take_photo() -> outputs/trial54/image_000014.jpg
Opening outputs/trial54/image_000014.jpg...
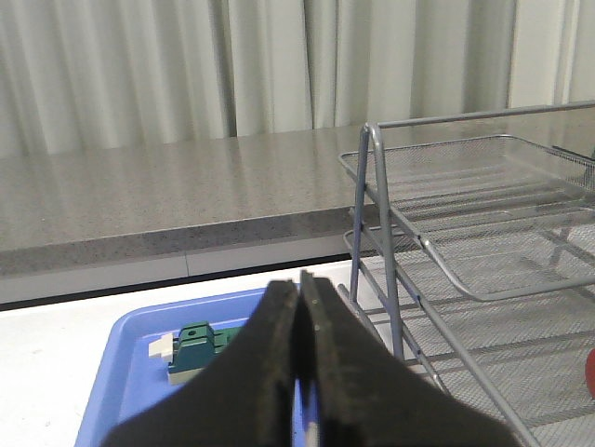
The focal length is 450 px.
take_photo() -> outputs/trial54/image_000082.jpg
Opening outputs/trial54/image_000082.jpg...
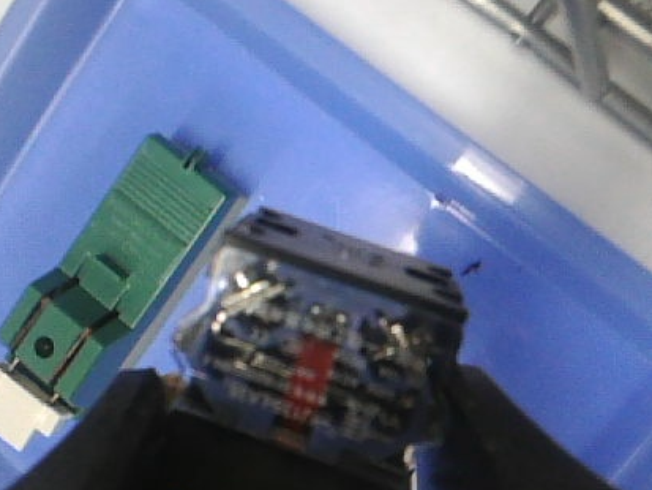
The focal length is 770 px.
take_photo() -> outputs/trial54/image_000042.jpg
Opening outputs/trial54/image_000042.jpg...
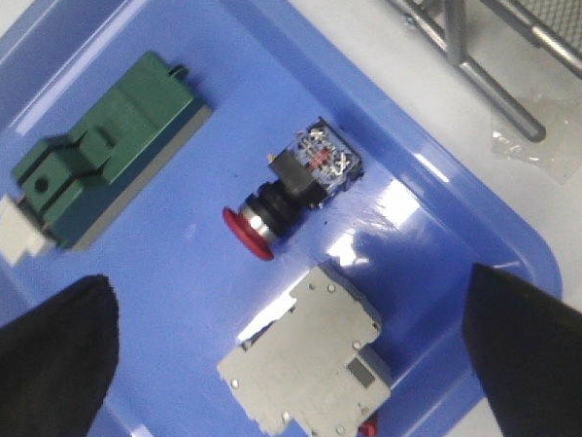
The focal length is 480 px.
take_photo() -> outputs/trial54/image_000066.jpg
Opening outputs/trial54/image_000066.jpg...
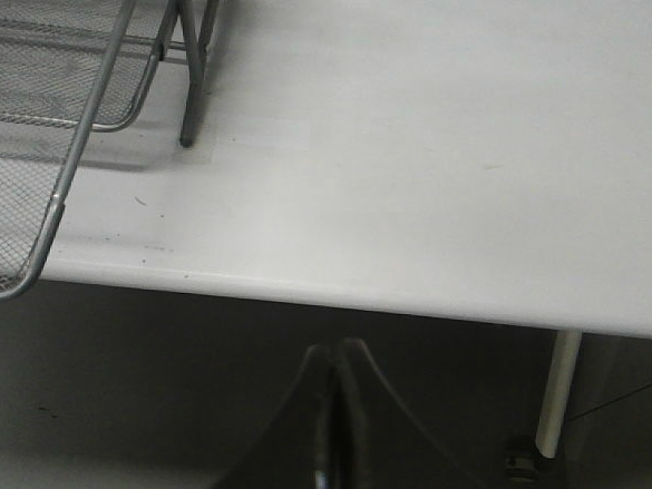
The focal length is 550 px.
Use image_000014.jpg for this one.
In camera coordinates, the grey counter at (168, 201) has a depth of 79.8 centimetres.
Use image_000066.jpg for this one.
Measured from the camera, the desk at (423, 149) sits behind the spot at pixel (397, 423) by 36.7 centimetres.
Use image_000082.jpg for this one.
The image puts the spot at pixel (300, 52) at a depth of 29.8 centimetres.
